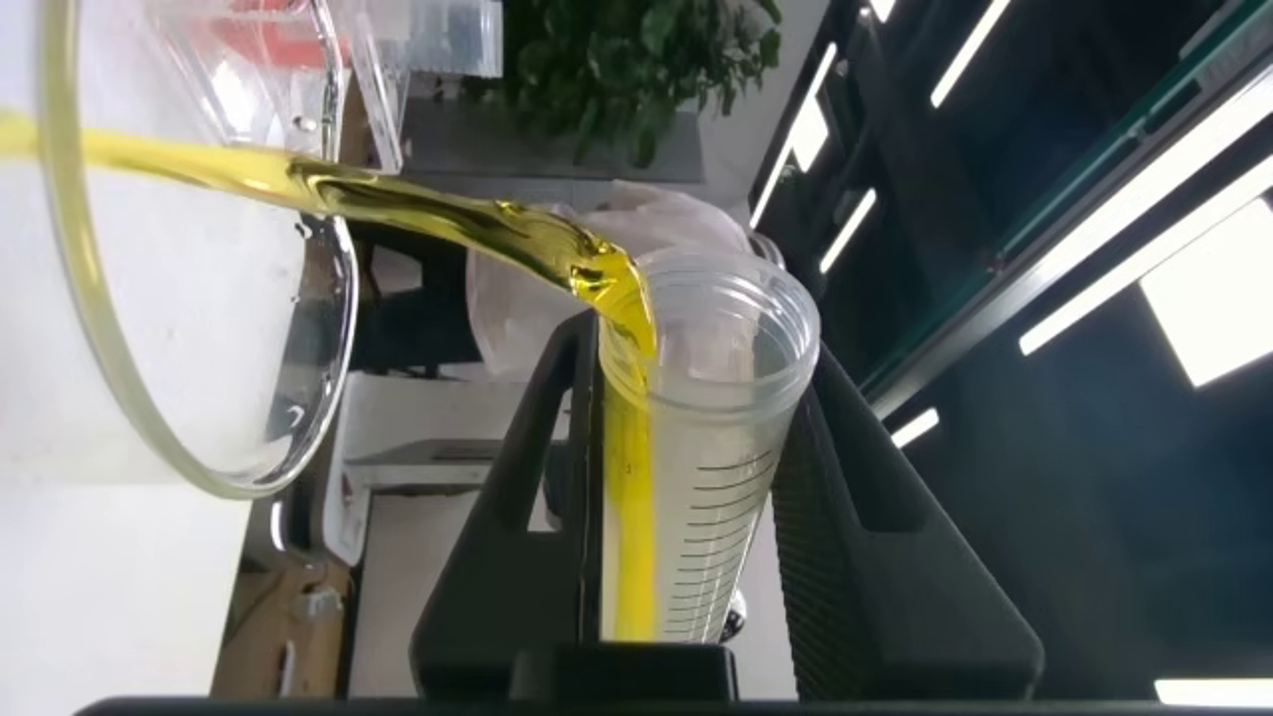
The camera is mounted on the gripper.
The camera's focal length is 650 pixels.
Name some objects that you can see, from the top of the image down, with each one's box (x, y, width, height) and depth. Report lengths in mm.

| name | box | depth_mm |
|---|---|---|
| green leafy plant | [463, 0, 319, 167] | 2610 |
| gray planter box | [404, 97, 300, 88] | 3210 |

